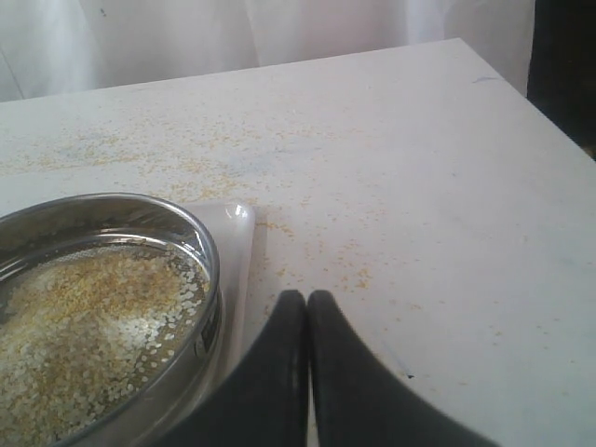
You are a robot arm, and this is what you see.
Left or right: where is the sieve at [113, 308] relative to the jaws? Use a full sentence. Answer: To reach the sieve at [113, 308], the hand has to go left.
What's the camera's distance to the sieve at [113, 308] in millimetres? A rough figure will do. Use a full sentence. Answer: The camera sees the sieve at [113, 308] at a depth of 323 mm.
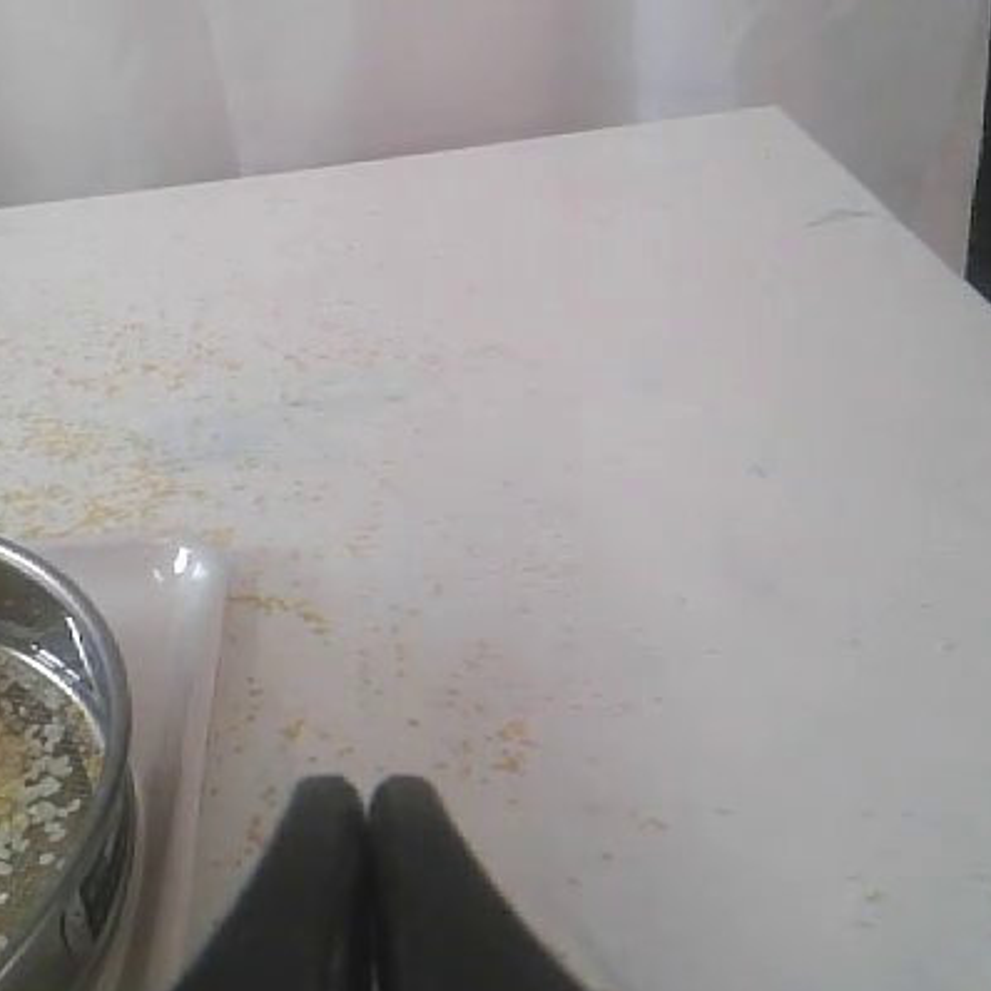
Left or right: where is the tray at [183, 676] relative to the jaws? Use a full sentence. Answer: To reach the tray at [183, 676], the hand has to go left.
What's the camera's distance to the sieve at [83, 676] in millimetres? A rough figure will do. Use a full sentence. Answer: The camera sees the sieve at [83, 676] at a depth of 333 mm.
